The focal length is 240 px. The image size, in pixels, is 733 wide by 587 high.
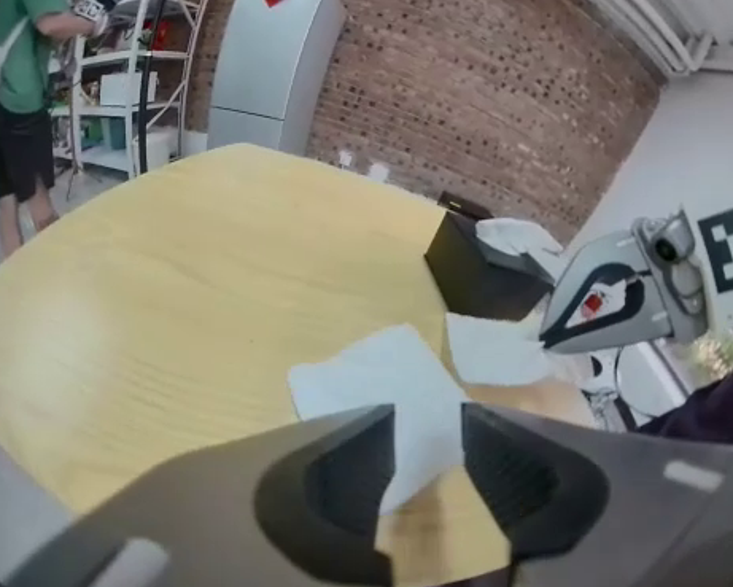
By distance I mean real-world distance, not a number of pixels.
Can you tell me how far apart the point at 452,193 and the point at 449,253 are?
1857mm

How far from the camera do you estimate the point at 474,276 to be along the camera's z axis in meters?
0.201

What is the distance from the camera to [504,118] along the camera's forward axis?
1347 mm

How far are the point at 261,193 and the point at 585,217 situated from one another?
2618 mm

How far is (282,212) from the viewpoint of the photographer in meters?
0.304

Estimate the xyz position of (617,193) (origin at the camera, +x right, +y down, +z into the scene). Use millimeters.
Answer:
(2174, -918, 1291)

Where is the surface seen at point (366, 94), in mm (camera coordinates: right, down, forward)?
(-72, -1450, 1476)

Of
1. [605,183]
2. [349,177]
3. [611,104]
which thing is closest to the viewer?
[349,177]

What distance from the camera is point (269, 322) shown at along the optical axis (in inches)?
7.05

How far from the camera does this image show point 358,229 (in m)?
0.322

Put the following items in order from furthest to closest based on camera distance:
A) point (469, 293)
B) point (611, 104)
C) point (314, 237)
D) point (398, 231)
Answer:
point (611, 104) > point (398, 231) > point (314, 237) > point (469, 293)

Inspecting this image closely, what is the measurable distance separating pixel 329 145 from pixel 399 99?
644 millimetres

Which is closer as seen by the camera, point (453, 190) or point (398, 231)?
point (398, 231)

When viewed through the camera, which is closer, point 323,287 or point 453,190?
point 323,287

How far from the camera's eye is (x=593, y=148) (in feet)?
4.071

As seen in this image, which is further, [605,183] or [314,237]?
[605,183]

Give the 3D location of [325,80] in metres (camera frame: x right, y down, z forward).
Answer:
(-0.389, -1.554, 1.453)

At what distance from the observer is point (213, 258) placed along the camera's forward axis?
0.210m

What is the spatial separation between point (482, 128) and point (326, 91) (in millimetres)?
1209

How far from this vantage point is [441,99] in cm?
138.7

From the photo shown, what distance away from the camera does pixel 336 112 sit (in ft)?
5.227

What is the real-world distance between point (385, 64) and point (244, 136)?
107.7 centimetres

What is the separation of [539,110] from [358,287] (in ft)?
6.982
